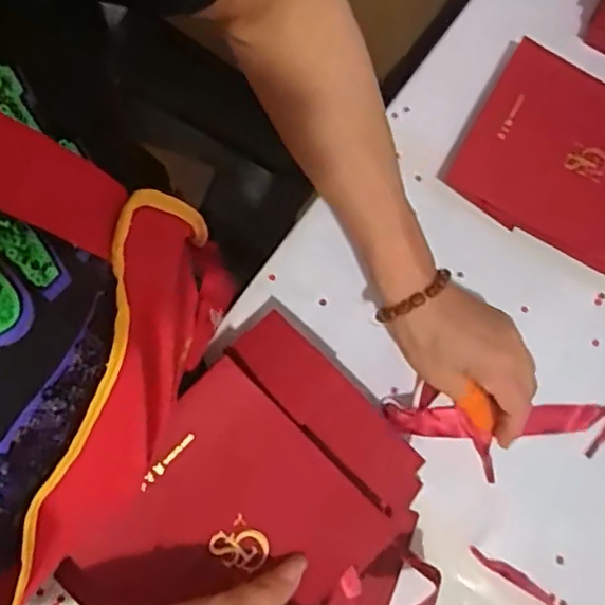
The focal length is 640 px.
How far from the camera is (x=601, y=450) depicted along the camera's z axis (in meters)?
0.44

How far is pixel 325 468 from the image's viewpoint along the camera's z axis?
38.3 centimetres

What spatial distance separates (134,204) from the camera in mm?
206

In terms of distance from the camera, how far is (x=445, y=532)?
42.4 centimetres

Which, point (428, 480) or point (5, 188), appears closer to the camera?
point (5, 188)

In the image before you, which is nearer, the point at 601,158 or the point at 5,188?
the point at 5,188

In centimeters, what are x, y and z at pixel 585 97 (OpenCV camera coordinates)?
(21.5, -15.6, 47.1)

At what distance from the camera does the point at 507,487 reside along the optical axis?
0.43m

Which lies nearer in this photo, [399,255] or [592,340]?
[399,255]

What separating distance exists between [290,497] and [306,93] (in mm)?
230

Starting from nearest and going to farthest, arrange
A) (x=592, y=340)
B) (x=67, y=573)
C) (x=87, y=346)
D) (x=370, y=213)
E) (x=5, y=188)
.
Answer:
1. (x=5, y=188)
2. (x=87, y=346)
3. (x=370, y=213)
4. (x=67, y=573)
5. (x=592, y=340)

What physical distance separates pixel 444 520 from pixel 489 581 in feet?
0.15

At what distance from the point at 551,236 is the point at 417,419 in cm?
17.5

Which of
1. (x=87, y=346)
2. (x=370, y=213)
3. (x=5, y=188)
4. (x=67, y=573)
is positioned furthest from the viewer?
(x=67, y=573)

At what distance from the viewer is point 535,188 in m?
0.47

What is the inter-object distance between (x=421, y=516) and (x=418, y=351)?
0.397ft

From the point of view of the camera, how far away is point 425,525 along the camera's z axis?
0.43 m

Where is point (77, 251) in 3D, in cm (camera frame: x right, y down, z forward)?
(-6.6, -1.5, 19.1)

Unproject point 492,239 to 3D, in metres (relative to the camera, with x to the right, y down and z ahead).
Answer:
(0.145, -0.048, 0.479)

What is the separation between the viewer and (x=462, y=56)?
515 millimetres

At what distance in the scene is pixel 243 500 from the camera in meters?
0.38

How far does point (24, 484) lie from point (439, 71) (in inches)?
17.33

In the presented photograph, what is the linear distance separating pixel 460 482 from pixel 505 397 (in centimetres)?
8.0
